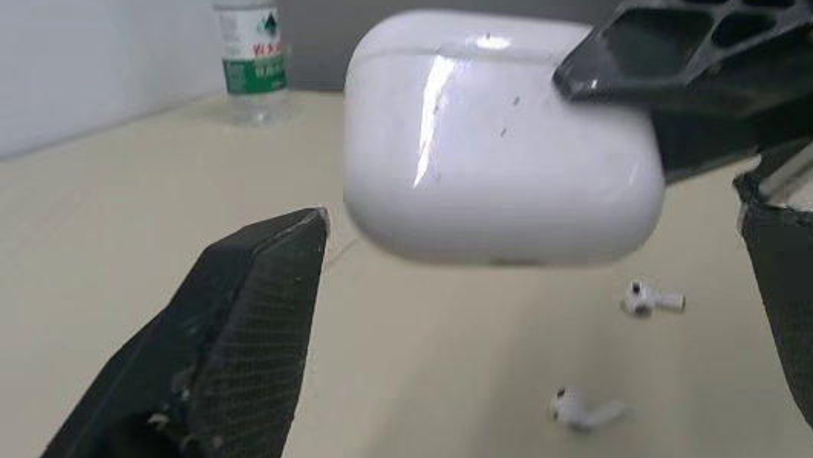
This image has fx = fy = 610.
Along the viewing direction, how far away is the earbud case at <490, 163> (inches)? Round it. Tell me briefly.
The depth of the earbud case at <490, 163> is 4 inches.
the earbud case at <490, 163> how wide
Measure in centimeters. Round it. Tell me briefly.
The width across the earbud case at <490, 163> works out to 5 centimeters.
